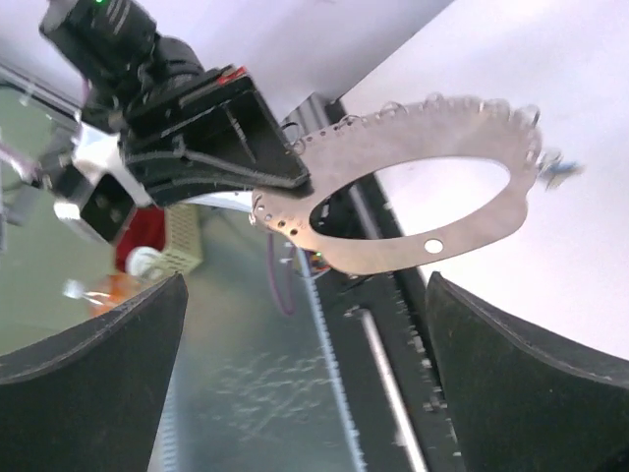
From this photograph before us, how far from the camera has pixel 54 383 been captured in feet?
0.230

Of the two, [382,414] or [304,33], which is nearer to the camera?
[382,414]

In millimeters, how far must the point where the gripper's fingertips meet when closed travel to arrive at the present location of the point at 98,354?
76

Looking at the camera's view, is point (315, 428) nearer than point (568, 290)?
No

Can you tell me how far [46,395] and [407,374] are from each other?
18.39 inches

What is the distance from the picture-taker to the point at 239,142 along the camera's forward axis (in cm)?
26.9

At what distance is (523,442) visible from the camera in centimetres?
8.2

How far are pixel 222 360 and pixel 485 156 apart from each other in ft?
1.879

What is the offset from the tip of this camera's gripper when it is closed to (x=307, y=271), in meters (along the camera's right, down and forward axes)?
(-0.008, 0.038, 0.498)

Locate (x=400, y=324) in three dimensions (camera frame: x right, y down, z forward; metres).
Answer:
(0.104, 0.107, 0.518)

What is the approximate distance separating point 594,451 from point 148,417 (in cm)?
10.0

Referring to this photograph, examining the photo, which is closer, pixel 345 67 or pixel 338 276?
pixel 338 276

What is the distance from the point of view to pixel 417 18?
0.739 metres

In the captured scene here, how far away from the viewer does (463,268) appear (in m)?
0.495

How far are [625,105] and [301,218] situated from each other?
41.1 centimetres

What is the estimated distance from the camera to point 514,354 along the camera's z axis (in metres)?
0.085

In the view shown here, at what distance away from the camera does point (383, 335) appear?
20.72 inches

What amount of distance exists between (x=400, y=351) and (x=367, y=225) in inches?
7.31

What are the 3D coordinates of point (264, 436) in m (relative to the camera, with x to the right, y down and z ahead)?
(-0.069, 0.277, 0.583)

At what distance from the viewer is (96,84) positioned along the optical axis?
1.022 ft

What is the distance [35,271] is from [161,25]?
3.082ft

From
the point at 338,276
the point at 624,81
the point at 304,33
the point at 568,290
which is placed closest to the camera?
the point at 568,290

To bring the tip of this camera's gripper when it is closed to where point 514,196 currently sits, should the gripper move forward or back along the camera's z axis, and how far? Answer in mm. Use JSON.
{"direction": "forward", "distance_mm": 70}

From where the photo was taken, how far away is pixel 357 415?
1.666ft

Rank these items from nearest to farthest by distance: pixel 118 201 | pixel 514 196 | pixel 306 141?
pixel 514 196, pixel 306 141, pixel 118 201

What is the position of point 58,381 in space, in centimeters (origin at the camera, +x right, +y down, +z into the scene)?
(-4.4, 2.5, 7.1)

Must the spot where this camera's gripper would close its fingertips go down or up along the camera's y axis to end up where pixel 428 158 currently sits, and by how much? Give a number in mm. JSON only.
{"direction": "up", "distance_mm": 63}
